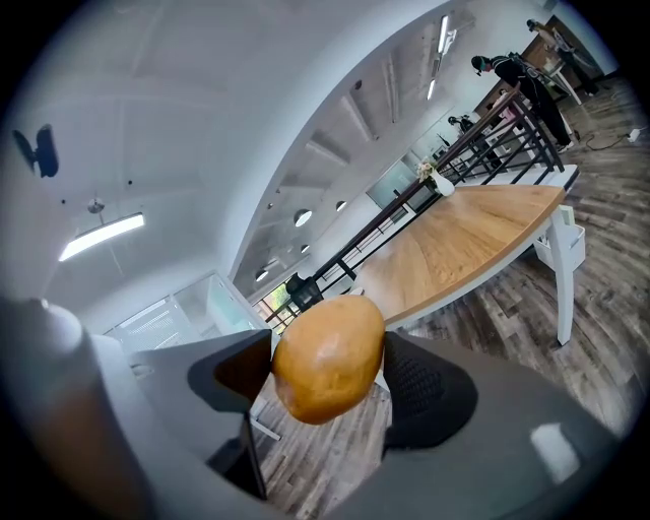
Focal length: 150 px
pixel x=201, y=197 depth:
2.3 m
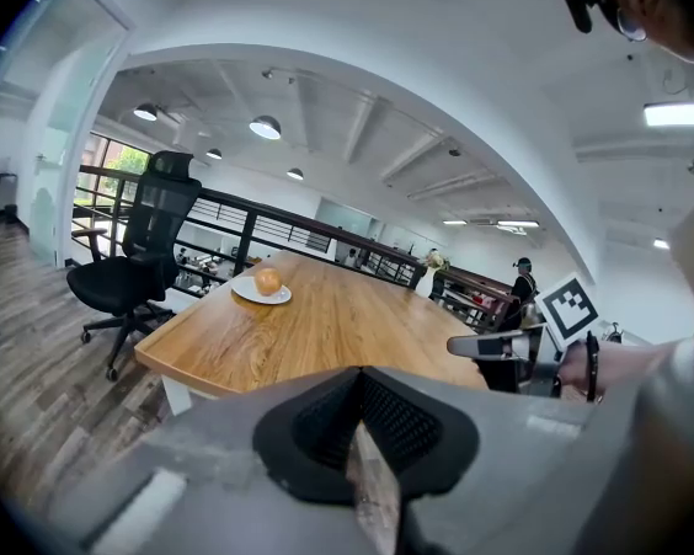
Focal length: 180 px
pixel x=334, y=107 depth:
3.1 m
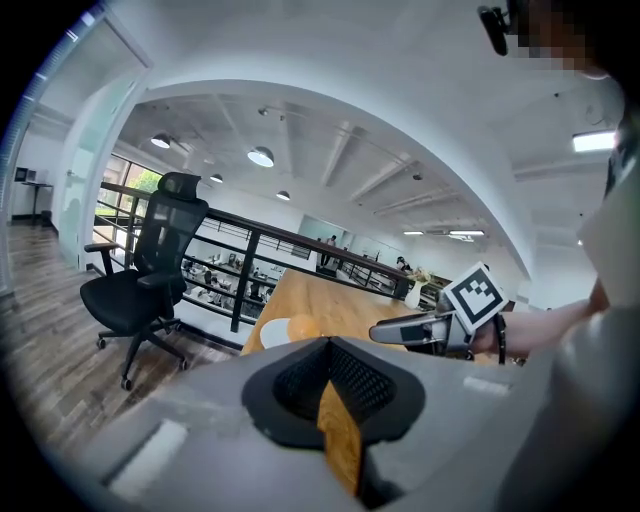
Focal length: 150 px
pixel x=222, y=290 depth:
1.0 m
